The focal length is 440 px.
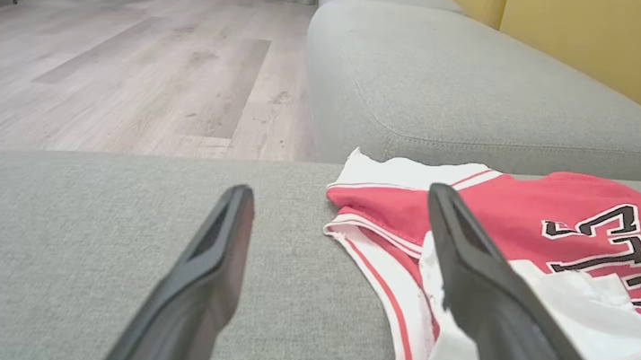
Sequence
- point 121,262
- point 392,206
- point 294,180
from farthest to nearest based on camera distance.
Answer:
point 294,180 → point 392,206 → point 121,262

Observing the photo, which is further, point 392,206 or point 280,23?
point 280,23

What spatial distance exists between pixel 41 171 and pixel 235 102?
1.149 m

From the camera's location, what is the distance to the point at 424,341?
0.207 m

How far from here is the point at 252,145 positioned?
120.9 cm

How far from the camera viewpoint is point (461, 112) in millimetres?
609

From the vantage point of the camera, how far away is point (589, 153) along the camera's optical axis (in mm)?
592

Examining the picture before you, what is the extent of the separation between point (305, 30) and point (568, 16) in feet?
5.458

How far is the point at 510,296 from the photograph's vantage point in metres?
0.074

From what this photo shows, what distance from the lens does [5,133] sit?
1.149 meters

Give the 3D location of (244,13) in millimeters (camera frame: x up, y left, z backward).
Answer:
(1086, 489, -2828)

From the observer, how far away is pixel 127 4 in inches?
105.69

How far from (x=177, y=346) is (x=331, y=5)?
1427mm

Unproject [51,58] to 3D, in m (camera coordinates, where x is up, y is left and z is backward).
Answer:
(0.466, 1.029, -1.685)

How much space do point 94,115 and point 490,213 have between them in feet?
4.194

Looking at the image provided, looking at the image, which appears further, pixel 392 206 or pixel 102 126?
pixel 102 126

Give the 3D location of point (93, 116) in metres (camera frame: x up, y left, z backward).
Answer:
(0.187, 0.661, -1.295)

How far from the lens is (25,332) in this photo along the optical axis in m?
0.216

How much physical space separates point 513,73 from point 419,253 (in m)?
0.625

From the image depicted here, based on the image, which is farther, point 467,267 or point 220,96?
point 220,96

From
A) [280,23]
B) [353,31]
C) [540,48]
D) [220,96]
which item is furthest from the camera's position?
[280,23]

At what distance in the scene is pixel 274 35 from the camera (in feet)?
7.820

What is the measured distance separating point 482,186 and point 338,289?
174mm
